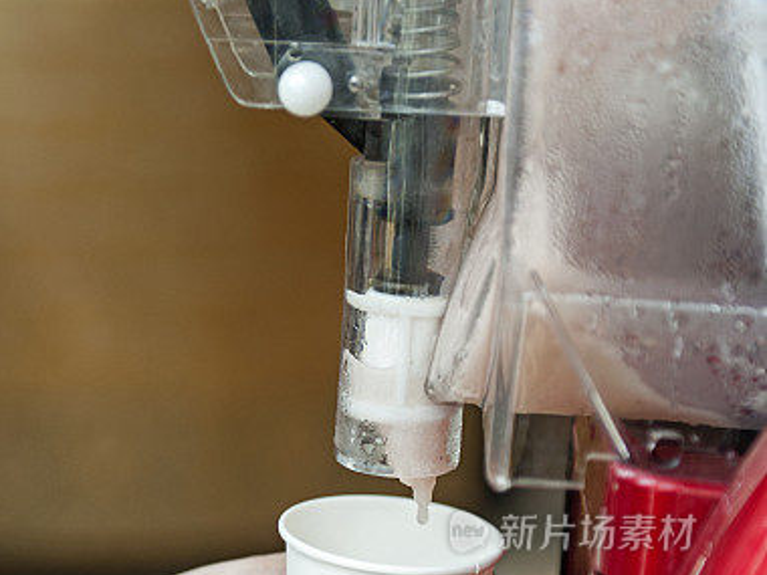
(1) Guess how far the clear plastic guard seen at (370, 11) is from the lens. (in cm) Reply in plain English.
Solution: Roughly 79.5 centimeters.
